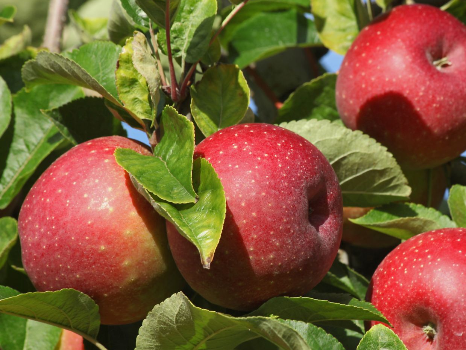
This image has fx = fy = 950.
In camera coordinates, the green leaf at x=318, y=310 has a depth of 38.5cm.
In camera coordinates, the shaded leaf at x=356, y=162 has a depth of 46.1cm.
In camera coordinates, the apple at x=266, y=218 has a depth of 38.1cm.
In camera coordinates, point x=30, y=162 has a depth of 50.0cm.
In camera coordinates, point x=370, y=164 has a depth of 46.3cm.
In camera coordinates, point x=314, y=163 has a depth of 40.3cm.
